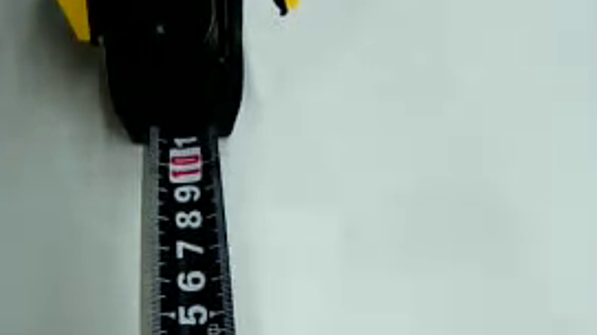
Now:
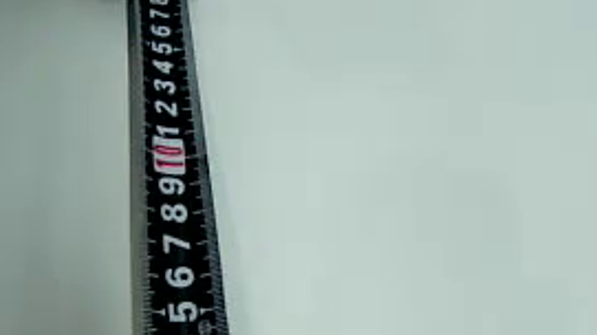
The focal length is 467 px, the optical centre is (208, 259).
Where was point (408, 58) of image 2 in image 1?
[470, 250]
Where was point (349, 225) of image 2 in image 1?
out of view
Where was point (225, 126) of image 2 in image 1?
out of view
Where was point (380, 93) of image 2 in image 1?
[434, 306]
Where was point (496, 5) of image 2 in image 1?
[566, 153]
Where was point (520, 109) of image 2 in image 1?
[579, 303]
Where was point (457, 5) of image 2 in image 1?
[526, 160]
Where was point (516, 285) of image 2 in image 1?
out of view
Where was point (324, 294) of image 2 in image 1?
out of view
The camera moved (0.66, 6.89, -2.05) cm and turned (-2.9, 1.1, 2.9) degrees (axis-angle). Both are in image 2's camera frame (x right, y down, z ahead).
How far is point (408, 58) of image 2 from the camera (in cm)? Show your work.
Same point in image 1: (470, 250)
Lens distortion: too large to triangulate
Depth ≈ 17.0 cm
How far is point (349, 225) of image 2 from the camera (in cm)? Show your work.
Same point in image 1: out of view, so can't triangulate
Depth ≈ 14.8 cm
